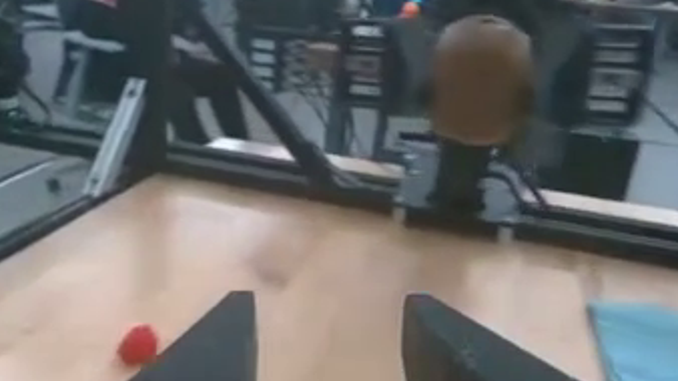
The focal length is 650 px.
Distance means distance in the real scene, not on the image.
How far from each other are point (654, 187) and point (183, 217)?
3156mm

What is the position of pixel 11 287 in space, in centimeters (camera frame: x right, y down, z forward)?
(-25.7, 7.6, 48.2)

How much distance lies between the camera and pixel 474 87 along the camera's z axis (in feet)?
1.126

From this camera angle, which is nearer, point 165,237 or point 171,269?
point 171,269

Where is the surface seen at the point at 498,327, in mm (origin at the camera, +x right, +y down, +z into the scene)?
(122, 107, 518)

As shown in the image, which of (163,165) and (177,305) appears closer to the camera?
(177,305)

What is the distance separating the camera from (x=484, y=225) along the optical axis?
0.692 meters

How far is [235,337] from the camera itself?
0.287 feet

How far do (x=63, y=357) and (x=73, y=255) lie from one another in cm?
15.8

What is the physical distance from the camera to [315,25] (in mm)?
2144

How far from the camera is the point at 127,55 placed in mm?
730

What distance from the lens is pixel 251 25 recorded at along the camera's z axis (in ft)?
6.885

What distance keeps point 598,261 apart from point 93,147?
581mm

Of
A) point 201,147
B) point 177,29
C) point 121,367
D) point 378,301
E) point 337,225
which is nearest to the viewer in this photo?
point 121,367

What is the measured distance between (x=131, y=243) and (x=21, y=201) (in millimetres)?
156

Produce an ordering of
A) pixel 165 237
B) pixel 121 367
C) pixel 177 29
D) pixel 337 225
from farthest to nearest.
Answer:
1. pixel 177 29
2. pixel 337 225
3. pixel 165 237
4. pixel 121 367

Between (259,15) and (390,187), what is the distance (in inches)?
59.18

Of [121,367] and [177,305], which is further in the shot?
[177,305]

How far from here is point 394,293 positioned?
54.8 centimetres

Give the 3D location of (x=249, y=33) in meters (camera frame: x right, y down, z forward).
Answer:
(-0.290, -0.500, 2.099)

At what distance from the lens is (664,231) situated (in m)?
0.714

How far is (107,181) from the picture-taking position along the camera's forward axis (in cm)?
69.2

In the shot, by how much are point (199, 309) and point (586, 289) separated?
0.343m
